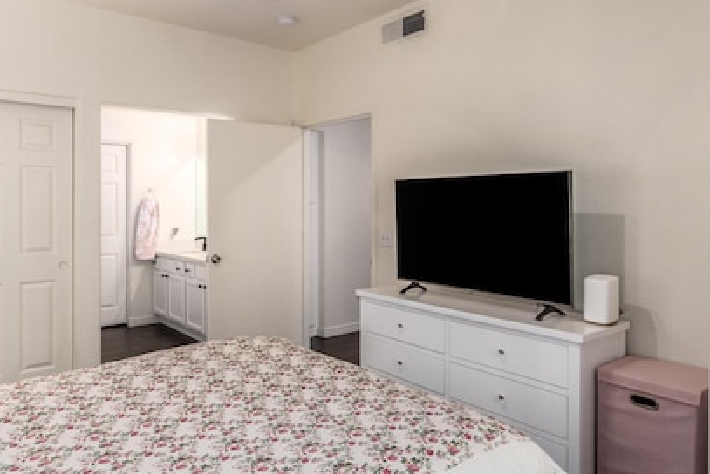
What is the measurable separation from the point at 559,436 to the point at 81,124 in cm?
331

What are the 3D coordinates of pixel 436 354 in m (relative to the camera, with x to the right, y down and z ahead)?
(0.42, 0.62, 2.95)

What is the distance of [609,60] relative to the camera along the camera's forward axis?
8.80 ft

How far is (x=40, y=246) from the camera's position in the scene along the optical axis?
132 inches

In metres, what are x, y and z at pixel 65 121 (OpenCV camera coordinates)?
(-1.98, -0.79, 3.39)

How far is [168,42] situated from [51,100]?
961 millimetres

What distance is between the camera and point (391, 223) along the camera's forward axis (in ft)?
12.5

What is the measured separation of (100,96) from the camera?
3.46m

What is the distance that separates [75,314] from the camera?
136 inches

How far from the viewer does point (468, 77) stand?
326 cm

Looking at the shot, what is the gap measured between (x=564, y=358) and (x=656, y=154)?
1.02 meters

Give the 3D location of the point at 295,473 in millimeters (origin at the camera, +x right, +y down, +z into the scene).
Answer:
(-151, 577, 1328)

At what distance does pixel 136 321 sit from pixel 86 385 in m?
3.90

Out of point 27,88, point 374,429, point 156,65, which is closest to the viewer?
point 374,429

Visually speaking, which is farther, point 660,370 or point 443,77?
point 443,77

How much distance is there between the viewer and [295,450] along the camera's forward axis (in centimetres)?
144

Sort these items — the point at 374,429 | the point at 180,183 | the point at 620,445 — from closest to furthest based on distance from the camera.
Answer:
the point at 374,429 < the point at 620,445 < the point at 180,183

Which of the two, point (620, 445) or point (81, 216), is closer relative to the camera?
point (620, 445)

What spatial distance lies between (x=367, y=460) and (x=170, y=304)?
170 inches

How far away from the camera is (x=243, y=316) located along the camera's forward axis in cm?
420

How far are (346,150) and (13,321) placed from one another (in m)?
3.28

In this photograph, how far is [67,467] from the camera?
51.6 inches
